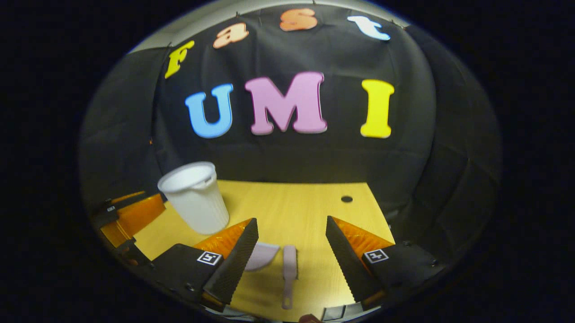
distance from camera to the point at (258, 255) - 9.9 in
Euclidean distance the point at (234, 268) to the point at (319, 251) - 11.2 in
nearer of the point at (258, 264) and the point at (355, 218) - The point at (258, 264)
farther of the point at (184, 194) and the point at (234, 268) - The point at (184, 194)
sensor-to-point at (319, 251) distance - 10.8 in
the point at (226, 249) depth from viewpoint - 3.0 in
